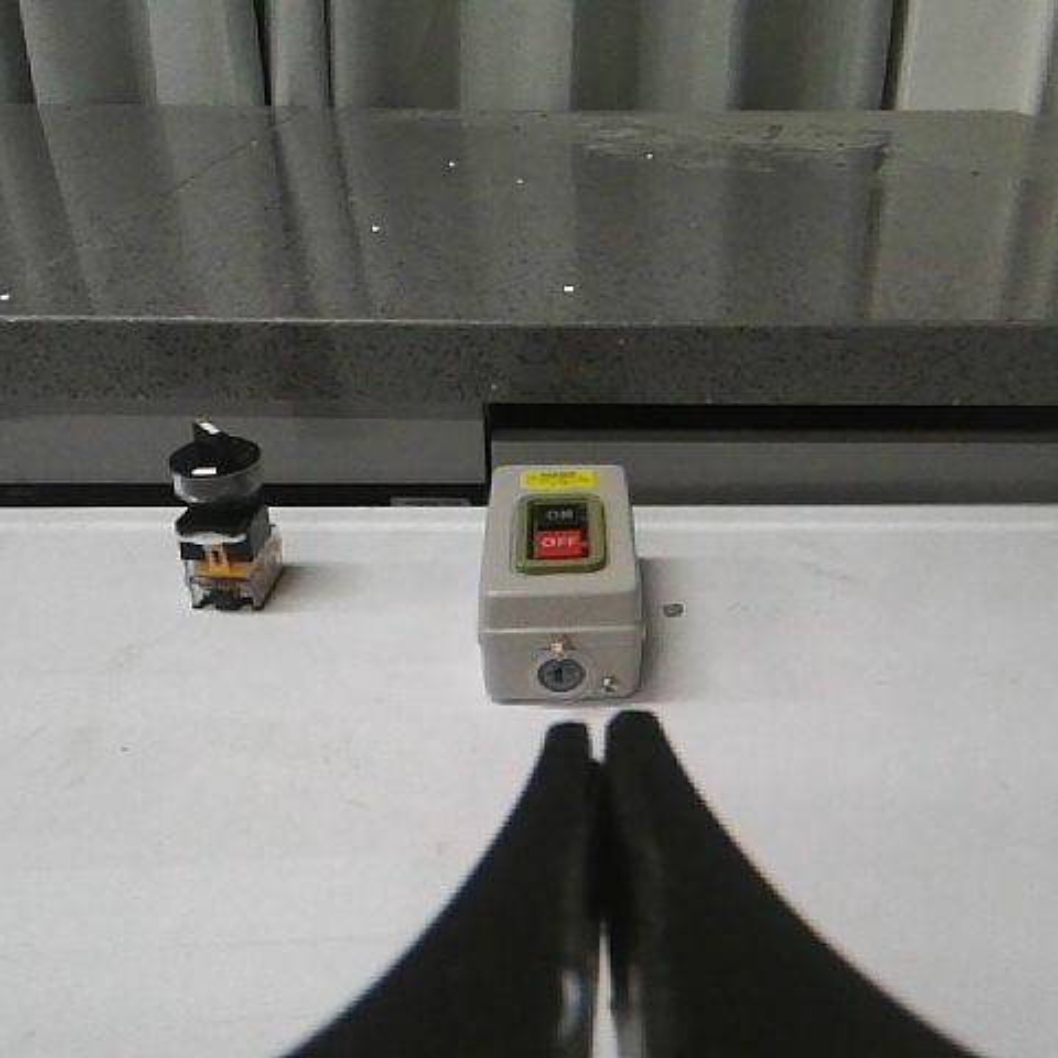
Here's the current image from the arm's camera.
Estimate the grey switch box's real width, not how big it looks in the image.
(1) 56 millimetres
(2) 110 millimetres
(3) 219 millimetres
1
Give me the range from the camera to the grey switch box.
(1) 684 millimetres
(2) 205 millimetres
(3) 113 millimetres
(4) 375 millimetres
4
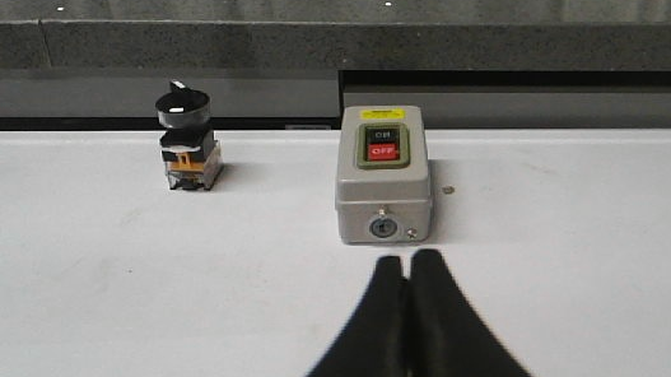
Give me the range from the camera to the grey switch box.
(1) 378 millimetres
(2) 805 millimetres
1
